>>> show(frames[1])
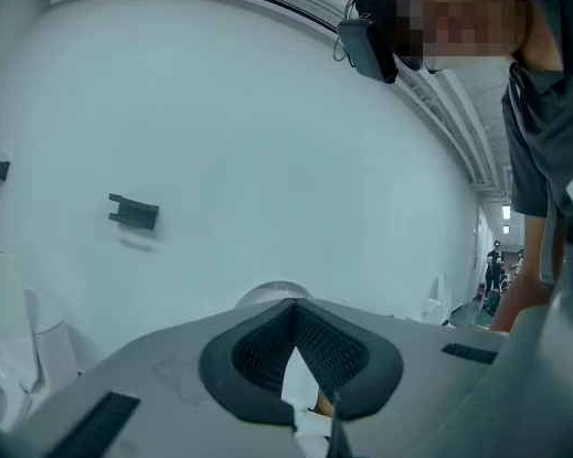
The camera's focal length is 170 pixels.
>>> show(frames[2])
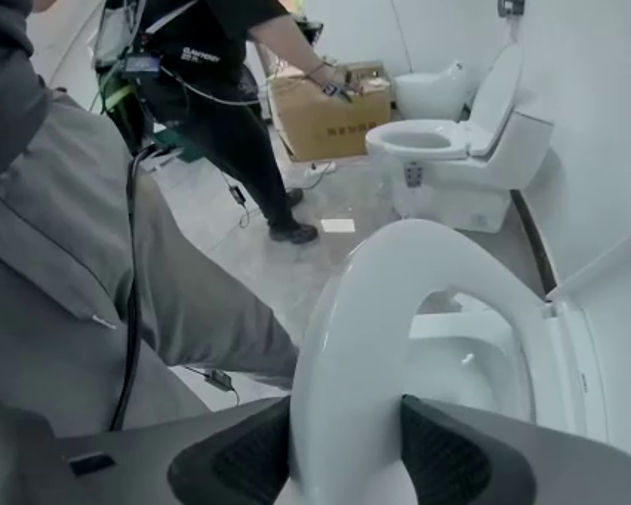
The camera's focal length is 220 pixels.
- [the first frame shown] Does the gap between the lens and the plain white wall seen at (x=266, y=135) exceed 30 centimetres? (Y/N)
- Y
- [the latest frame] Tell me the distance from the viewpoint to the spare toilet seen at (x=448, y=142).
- 83.2 centimetres
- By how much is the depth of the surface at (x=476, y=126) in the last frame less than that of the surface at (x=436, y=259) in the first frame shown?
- 56.5 centimetres
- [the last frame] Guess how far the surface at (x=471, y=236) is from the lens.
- 97.5 centimetres
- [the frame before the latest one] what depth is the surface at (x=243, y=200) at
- 66.6 centimetres
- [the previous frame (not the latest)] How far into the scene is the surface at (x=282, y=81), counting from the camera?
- 68.4 centimetres
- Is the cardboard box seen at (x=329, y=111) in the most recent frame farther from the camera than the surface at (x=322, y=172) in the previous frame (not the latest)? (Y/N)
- Y
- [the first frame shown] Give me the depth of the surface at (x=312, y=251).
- 79.1 centimetres
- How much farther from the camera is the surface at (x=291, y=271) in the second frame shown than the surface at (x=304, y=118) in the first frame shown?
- 41.4 centimetres
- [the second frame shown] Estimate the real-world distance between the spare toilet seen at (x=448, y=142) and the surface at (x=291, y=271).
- 95.9 centimetres
